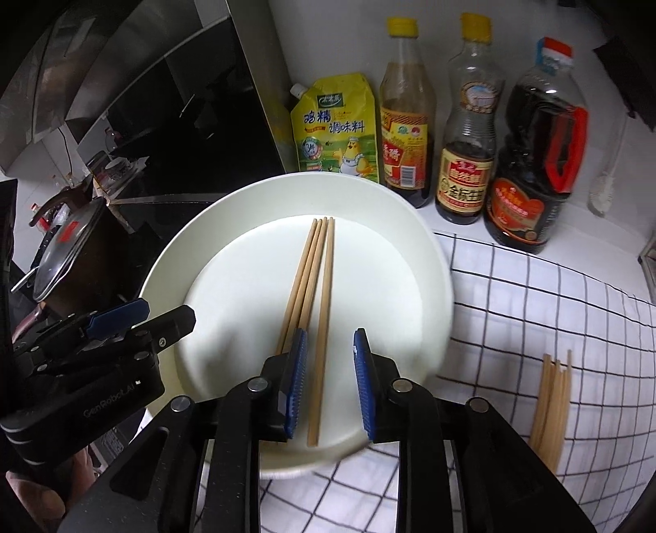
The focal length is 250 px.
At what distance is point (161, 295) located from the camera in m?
0.235

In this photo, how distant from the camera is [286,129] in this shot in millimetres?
310

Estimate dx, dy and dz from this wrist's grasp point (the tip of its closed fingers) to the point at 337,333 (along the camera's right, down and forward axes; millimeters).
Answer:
(6, 9, 84)

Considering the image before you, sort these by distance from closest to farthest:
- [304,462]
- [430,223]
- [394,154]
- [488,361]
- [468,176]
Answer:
[304,462] < [488,361] < [468,176] < [394,154] < [430,223]

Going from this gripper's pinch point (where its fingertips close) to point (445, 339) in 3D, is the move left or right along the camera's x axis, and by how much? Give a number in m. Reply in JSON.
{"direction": "right", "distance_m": 0.068}

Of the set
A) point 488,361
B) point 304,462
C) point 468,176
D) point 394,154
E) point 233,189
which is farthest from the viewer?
point 233,189

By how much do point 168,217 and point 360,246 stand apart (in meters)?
0.427

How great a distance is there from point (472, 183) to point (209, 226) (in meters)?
0.311

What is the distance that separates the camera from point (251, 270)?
272mm

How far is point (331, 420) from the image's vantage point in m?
0.172

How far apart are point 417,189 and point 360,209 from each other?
0.289 feet

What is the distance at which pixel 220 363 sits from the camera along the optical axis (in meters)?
0.215

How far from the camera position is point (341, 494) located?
0.500 ft

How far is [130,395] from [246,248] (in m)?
0.244

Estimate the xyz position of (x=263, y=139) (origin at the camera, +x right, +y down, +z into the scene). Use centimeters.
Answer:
(-8.8, -18.9, 29.3)

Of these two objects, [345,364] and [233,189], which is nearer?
[345,364]

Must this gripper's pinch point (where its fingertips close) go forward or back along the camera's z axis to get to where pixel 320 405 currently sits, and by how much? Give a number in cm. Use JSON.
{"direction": "forward", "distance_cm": 5.1}

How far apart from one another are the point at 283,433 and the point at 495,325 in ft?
0.753

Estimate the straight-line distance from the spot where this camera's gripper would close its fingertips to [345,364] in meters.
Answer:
0.075

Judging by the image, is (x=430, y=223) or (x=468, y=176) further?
(x=430, y=223)

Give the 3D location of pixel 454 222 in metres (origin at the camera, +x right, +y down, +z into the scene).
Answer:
(0.161, -0.074, 0.292)

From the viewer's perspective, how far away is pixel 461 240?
0.828 feet

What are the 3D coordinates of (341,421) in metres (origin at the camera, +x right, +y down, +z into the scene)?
(0.009, 0.108, 0.170)

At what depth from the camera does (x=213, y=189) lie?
0.424 meters

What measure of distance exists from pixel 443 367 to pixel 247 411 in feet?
0.621

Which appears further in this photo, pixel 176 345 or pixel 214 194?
pixel 214 194

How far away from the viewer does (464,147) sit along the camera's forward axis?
21.2cm
